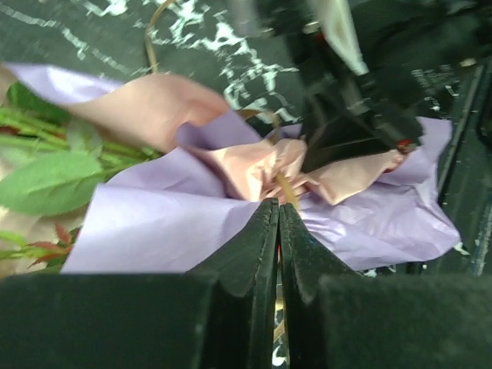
> Bucketing x into two bins where bin 0 is the left half, which does the part of the gathered wrapping paper seen at (368, 224) fall in, column 0 or column 1?
[A] column 1 [B] column 0
[A] column 1
> To keep the bouquet seen at (93, 174) in view, which half of the photo should you cover, the left or right?
[A] right [B] left
[A] right
> Would nudging the camera leftward bring the gathered wrapping paper seen at (368, 224) closer to the middle of the view?
[A] no [B] yes
[A] no
